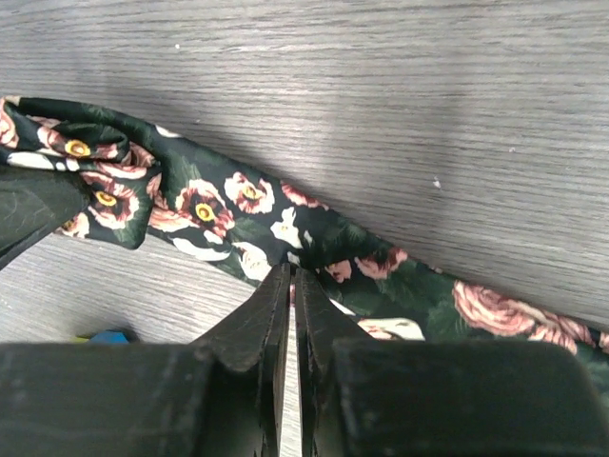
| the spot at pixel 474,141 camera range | 11.6 cm |
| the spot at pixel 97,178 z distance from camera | 13.8 cm |
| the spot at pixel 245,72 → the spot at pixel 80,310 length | 18.7 cm |
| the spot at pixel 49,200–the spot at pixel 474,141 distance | 13.3 cm |
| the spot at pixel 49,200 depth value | 13.2 cm |
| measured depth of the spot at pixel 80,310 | 24.3 cm |
